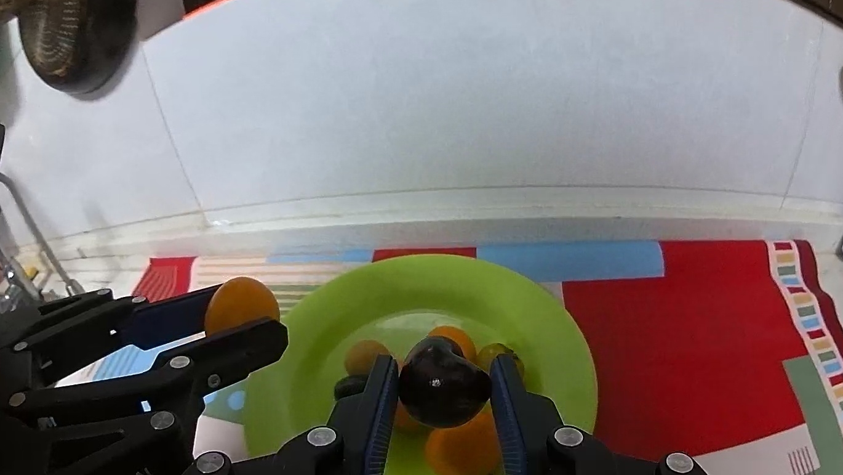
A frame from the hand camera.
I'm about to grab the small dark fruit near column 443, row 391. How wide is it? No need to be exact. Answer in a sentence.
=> I'd say 3 centimeters.
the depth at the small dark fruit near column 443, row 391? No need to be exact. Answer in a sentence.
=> It's about 11 centimeters away.
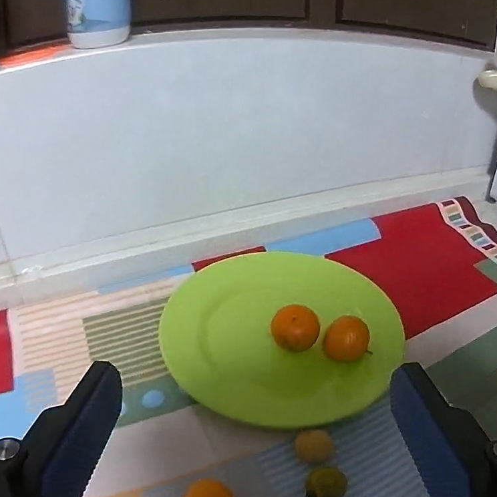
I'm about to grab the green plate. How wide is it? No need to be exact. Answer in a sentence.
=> I'd say 21 centimeters.
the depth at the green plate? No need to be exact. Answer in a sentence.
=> It's about 35 centimeters away.
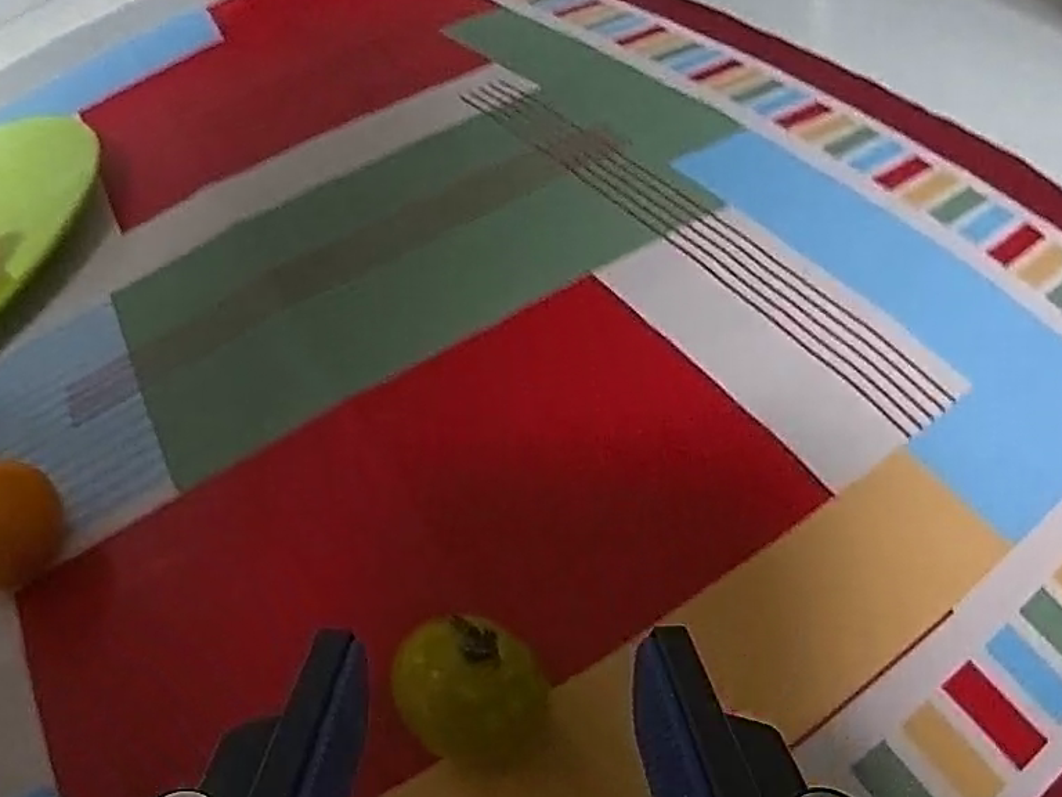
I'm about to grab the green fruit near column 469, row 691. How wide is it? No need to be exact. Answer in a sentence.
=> I'd say 3 centimeters.
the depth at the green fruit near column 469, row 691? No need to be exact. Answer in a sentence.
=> It's about 14 centimeters away.
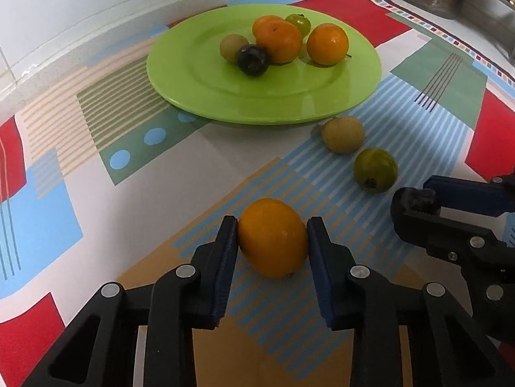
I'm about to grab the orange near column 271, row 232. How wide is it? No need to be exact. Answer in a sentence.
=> I'd say 3 centimeters.
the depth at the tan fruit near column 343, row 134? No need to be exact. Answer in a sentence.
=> It's about 16 centimeters away.
